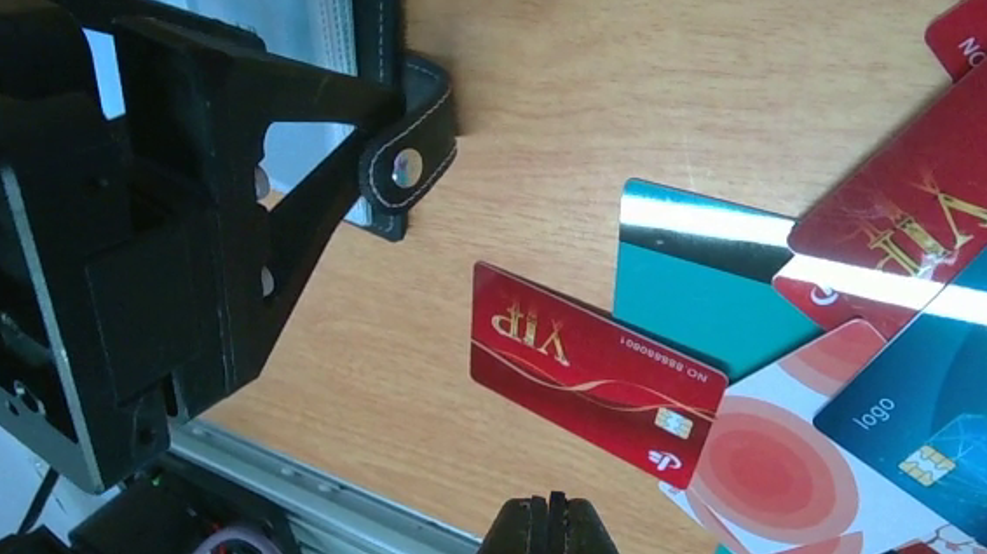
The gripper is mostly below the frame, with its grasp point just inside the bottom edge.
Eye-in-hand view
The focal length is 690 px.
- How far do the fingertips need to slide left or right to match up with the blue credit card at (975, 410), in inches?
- right: 3.8 in
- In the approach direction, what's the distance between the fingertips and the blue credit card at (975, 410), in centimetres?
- 5.5 cm
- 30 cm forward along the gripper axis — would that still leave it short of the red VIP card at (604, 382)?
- no
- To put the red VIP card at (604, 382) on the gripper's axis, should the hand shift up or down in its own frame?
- down
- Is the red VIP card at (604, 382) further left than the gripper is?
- no
